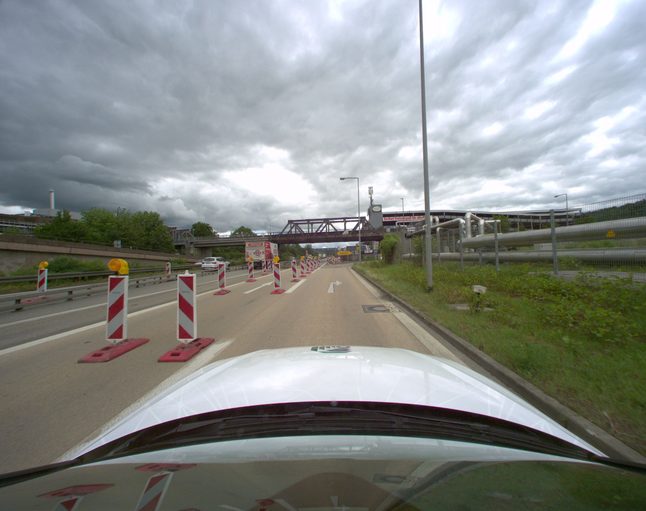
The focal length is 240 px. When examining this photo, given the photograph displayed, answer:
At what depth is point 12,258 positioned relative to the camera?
21554 mm

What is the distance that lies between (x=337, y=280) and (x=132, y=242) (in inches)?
1953

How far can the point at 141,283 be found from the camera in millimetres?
13874

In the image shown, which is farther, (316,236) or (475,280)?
(316,236)

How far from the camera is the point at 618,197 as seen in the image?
6.70 metres

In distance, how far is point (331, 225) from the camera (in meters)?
66.1

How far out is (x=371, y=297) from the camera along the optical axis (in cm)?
889

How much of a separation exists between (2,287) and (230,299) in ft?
41.5

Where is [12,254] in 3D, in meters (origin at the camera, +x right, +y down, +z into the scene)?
(-28.14, 0.07, 21.60)

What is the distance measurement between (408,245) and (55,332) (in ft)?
69.3

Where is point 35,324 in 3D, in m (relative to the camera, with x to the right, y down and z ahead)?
(-7.20, 1.72, 5.96)

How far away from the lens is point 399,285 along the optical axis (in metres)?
10.3

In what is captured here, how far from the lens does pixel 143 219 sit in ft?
186

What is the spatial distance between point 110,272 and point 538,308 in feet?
79.0

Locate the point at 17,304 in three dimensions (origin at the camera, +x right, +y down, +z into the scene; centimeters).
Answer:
(-1153, 185, 899)

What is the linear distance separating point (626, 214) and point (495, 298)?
14.4 feet

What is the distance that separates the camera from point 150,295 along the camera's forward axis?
1054 centimetres

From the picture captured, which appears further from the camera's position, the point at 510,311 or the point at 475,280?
the point at 475,280

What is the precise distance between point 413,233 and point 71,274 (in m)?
53.9

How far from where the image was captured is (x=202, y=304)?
7986 mm

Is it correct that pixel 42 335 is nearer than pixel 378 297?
Yes

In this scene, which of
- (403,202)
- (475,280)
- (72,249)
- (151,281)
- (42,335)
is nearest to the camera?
(42,335)

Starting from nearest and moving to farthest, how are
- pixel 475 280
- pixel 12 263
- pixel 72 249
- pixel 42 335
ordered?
pixel 42 335 < pixel 475 280 < pixel 12 263 < pixel 72 249
